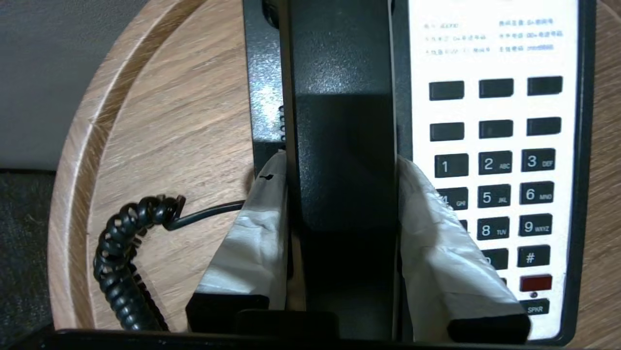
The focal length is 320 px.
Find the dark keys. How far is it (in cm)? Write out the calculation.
Location: (490, 165)
Endpoints: (478, 163), (511, 161)
Span in the image = sqrt((511 - 478)**2 + (163 - 161)**2) = 33 px
Actual span ~ 1.5 cm
Distance from the camera = focal length * actual span / span in the image = 320 * 1.5 / 33 = 14.5 cm
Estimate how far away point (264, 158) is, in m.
0.145
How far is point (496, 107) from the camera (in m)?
0.137
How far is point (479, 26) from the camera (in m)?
0.133
